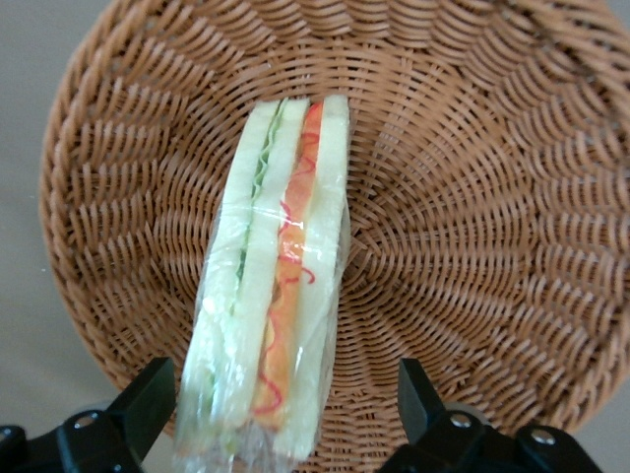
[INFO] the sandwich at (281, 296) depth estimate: 13.7 cm
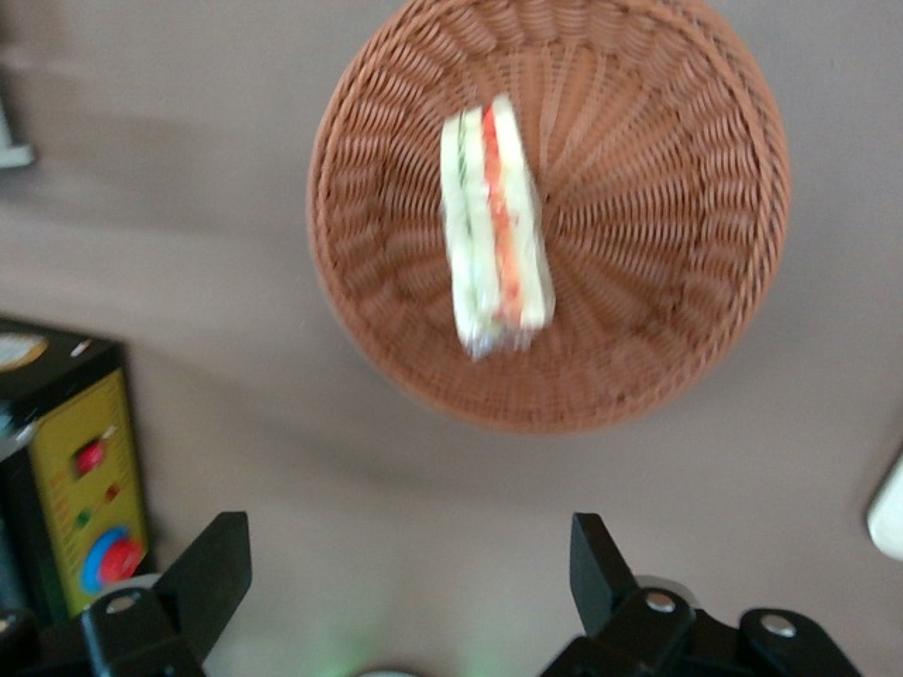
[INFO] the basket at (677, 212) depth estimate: 36.2 cm
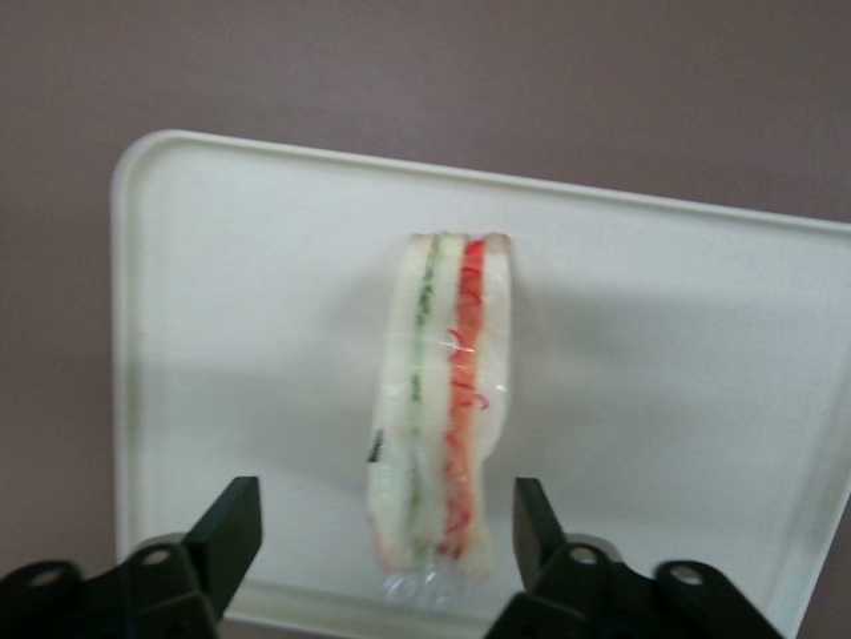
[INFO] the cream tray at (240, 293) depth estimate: 26.4 cm
